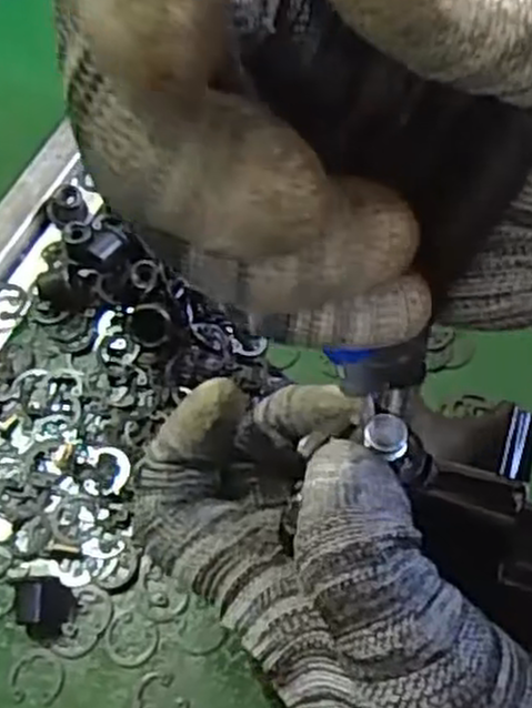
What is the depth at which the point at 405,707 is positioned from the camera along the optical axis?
17.3 cm

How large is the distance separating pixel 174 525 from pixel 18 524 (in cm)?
12.5

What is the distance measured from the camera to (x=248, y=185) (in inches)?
4.33

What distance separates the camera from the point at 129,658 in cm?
31.0

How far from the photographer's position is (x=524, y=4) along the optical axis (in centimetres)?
8.9

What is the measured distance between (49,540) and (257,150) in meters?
0.251

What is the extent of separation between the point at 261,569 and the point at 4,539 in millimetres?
152

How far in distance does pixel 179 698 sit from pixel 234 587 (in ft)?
0.366

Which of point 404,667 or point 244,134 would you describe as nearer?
point 244,134

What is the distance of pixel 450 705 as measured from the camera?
0.170 m

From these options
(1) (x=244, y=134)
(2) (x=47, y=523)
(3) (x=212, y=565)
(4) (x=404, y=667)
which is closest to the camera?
(1) (x=244, y=134)

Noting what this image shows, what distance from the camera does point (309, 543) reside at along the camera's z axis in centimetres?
17.8

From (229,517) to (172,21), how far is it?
15.8cm

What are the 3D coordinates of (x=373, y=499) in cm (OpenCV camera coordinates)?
(2.2, 3.0, 18.3)

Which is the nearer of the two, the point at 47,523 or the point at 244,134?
the point at 244,134

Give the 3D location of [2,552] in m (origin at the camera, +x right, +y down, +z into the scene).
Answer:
(-0.098, 0.073, 0.325)

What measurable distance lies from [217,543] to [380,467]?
5.2 centimetres

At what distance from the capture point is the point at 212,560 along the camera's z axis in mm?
219

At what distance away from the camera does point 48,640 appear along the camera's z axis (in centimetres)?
31.2

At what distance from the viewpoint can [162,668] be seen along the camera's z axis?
0.309m

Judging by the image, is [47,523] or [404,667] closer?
[404,667]

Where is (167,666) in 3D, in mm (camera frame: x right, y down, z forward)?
(-34, 107, 309)

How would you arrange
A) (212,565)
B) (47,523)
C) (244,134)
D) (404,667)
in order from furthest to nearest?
1. (47,523)
2. (212,565)
3. (404,667)
4. (244,134)
